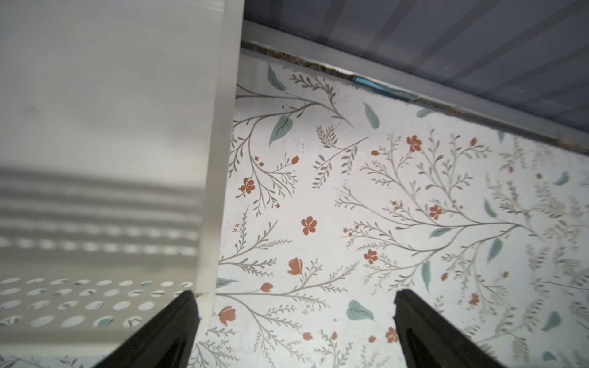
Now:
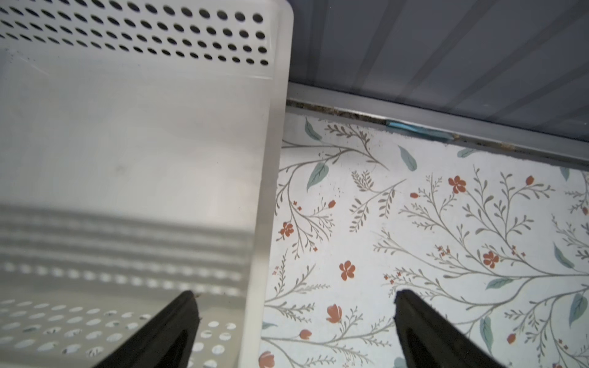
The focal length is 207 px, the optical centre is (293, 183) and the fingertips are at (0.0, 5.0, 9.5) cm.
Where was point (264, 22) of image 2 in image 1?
out of view
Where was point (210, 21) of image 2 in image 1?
out of view
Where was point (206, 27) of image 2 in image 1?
out of view
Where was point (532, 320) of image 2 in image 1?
[461, 261]
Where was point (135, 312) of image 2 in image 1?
[69, 279]
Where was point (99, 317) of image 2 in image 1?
[18, 286]
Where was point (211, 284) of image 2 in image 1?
[164, 244]
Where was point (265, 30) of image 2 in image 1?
out of view
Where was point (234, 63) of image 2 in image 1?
out of view
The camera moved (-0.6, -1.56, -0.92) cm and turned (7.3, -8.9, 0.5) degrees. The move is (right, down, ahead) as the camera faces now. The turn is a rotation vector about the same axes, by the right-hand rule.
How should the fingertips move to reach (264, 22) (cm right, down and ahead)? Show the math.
Same point in image 1: out of view, so can't triangulate
Estimated depth ≈ 17.3 cm
Right of the camera ≈ -2.4 cm
Down from the camera ≈ -12.6 cm
Offset = (right, down, depth) - fingertips = (-2.4, -12.6, 17.3) - (0.0, 5.0, 9.5) = (-2.4, -17.6, 7.8) cm
Would the fingertips close on that exact spot? no
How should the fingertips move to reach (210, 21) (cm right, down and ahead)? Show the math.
Same point in image 1: out of view, so can't triangulate
Estimated depth ≈ 17.6 cm
Right of the camera ≈ -7.1 cm
Down from the camera ≈ -13.0 cm
Offset = (right, down, depth) - fingertips = (-7.1, -13.0, 17.6) - (0.0, 5.0, 9.5) = (-7.1, -18.0, 8.1) cm
Would the fingertips close on that exact spot? no
